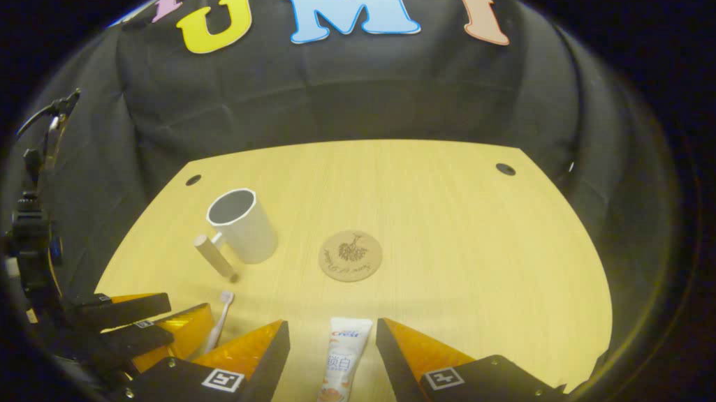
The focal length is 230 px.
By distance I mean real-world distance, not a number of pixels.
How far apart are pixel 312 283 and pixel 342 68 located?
637mm

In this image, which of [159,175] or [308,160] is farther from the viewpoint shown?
[159,175]

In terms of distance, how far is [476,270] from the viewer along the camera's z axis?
0.933 feet

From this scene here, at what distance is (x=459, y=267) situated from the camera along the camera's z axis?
0.293 m

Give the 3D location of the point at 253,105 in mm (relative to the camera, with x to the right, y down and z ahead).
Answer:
(-339, -385, 640)

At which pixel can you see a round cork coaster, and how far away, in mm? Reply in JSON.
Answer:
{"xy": [350, 255], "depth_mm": 326}

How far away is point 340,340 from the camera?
18.7cm

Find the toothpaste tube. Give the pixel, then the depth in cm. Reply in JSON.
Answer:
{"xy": [338, 372], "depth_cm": 15.8}

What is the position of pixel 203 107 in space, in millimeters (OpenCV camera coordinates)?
(-556, -424, 624)

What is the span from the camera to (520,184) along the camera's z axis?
0.447 meters

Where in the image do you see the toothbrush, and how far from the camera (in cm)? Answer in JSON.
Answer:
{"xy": [222, 315], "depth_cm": 23.0}

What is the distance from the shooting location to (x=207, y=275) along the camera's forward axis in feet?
0.964

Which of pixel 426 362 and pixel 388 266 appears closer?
pixel 426 362

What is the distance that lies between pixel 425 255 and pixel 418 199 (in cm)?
14.6

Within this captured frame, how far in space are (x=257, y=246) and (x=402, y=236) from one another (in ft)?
0.745

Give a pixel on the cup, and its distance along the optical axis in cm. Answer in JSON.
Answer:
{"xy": [242, 225], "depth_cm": 25.9}

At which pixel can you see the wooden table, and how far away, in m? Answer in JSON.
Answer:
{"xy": [480, 262], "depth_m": 0.295}

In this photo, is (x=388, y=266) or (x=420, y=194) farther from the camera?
(x=420, y=194)

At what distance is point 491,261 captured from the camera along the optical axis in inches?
11.54

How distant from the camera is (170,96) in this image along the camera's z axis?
55.6 cm

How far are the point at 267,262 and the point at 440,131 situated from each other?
0.631 m

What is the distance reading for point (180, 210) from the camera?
45.2 centimetres
